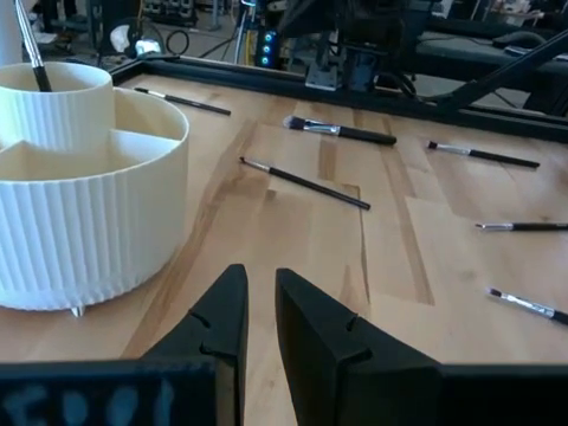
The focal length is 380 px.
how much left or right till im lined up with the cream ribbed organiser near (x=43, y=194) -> 9.0 cm to the left
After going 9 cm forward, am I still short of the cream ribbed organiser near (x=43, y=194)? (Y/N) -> N
